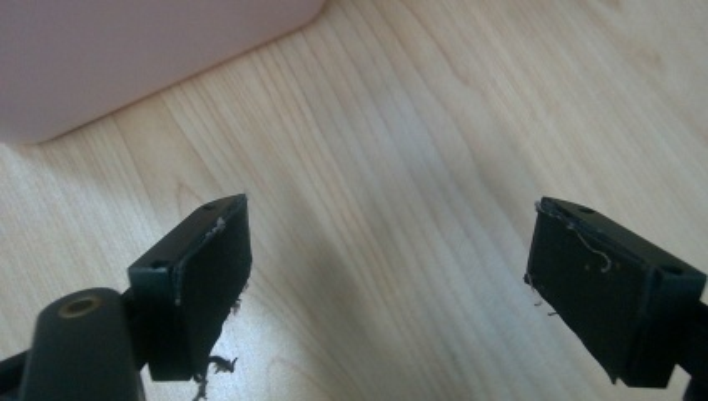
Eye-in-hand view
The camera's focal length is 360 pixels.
### how far away is the spot at (142, 72) from the spot at (124, 50)
In inches, please.
0.5

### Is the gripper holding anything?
No, it's empty

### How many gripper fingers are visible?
Two

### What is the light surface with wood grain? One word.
Table

### what is distance of the spot at (176, 127) to the camera
In inches, please.
5.7

### Estimate the camera's range to the spot at (124, 50). In inches, please.
4.8

### How much more remote from the camera is the spot at (439, 57) than the spot at (142, 72), in inches?
1.2

